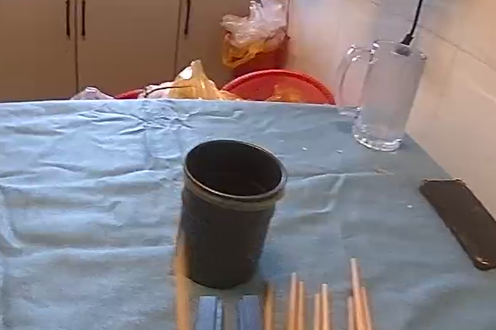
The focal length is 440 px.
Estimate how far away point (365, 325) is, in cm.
34.5
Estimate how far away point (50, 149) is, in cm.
50.3
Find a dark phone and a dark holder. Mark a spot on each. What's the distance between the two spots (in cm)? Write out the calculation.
Dark phone: pixel (485, 243), depth: about 45.2 cm
Dark holder: pixel (232, 182), depth: about 37.1 cm
Difference across the image: about 30.5 cm
Depth difference = 45.2 - 37.1 = 8.1 cm
Straight-line distance = sqrt(difference across the image^2 + depth difference^2) = sqrt(30.5^2 + 8.1^2) = 31.6 cm
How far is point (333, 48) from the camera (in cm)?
110.2
